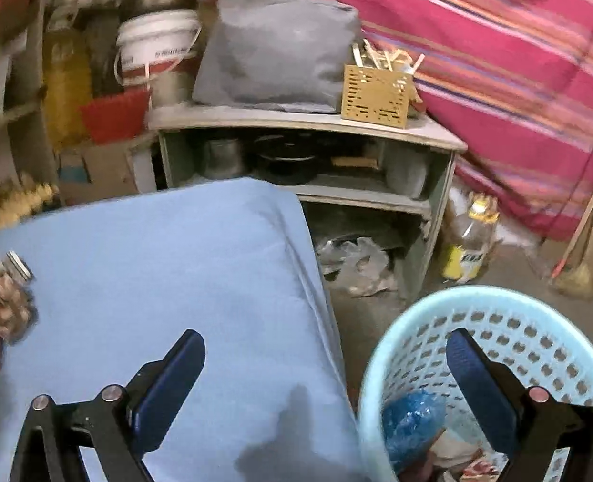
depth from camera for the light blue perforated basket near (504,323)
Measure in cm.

24.0 centimeters.

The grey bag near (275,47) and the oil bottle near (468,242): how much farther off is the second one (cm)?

27.1 centimeters.

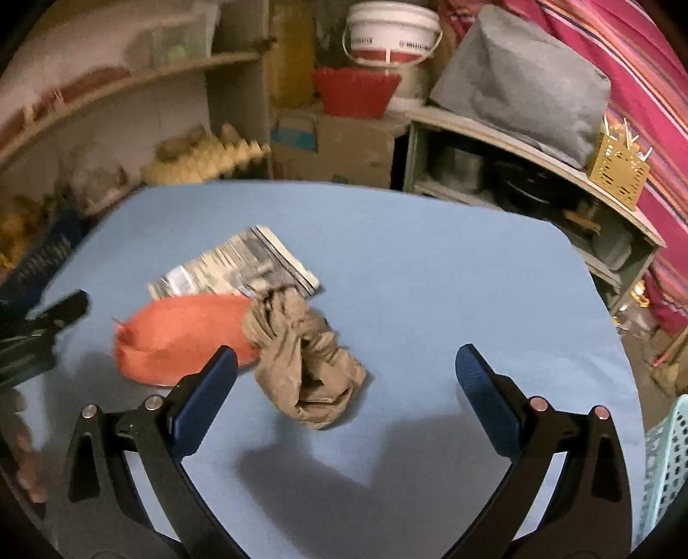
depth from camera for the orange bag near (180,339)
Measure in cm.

14.8 centimeters.

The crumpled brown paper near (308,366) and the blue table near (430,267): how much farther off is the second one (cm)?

10.0 centimeters.

